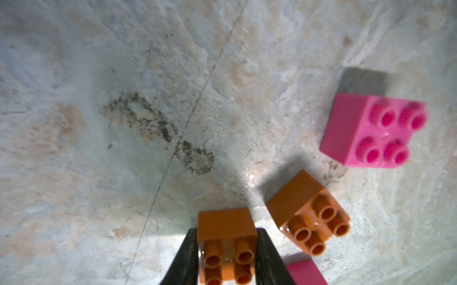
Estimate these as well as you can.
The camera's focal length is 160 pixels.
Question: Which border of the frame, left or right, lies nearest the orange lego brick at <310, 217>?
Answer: right

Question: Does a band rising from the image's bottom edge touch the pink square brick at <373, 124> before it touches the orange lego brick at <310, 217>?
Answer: no

